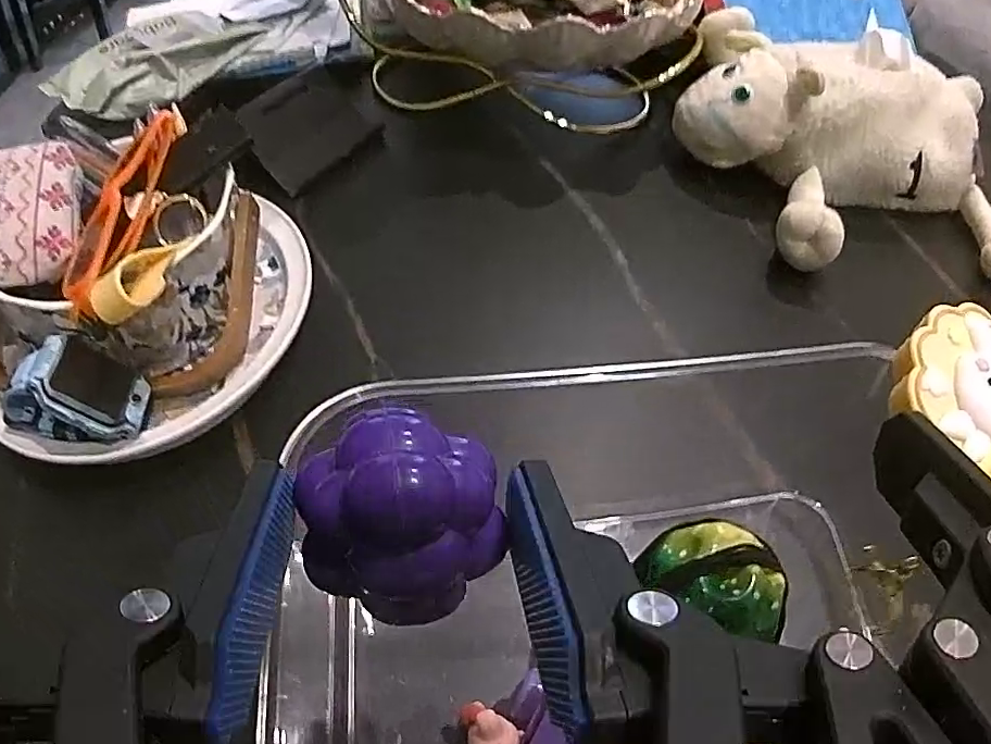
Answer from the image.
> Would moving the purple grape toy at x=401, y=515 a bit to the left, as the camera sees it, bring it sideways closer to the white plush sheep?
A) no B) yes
A
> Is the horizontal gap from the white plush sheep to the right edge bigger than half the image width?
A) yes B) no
B
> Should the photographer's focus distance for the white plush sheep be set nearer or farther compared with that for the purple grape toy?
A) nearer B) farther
B
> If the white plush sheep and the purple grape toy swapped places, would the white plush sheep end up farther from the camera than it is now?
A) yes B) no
B
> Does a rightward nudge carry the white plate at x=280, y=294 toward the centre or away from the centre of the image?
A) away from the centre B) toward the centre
B
